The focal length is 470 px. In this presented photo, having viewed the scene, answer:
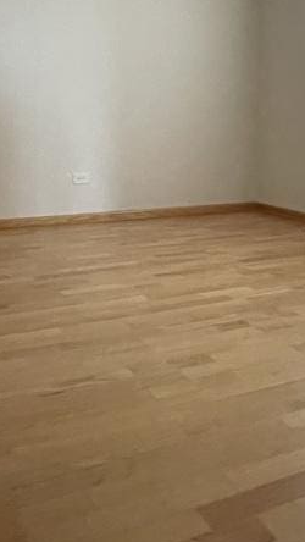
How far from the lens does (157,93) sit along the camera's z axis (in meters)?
3.40

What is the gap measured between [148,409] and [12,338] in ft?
1.88

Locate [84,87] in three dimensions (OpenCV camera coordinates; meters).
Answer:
(-0.49, -1.34, 3.15)

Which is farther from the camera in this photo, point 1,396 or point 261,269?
point 261,269

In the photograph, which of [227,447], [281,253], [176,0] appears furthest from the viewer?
[176,0]

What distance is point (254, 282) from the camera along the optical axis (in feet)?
7.40

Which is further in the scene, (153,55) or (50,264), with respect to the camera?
(153,55)

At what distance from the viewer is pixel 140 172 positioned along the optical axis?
3.55 metres

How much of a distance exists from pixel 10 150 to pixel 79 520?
8.42 feet

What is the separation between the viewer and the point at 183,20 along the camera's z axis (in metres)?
3.31

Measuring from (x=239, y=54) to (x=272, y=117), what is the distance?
601mm

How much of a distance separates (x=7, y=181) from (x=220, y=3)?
2215 mm

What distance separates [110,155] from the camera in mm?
3390

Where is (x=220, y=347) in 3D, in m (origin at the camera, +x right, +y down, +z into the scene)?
(0.21, 0.21, 1.63)

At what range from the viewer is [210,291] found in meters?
2.13

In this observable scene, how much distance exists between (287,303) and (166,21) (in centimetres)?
242

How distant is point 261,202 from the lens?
407 centimetres

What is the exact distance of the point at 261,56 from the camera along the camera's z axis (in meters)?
3.67

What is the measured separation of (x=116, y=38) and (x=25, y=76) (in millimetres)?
750

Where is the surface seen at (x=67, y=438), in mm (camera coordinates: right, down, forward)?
(-197, 352, 1197)

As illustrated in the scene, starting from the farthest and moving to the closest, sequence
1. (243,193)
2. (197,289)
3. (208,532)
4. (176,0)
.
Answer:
(243,193)
(176,0)
(197,289)
(208,532)

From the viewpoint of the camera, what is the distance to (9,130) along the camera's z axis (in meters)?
3.01

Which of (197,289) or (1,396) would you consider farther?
(197,289)
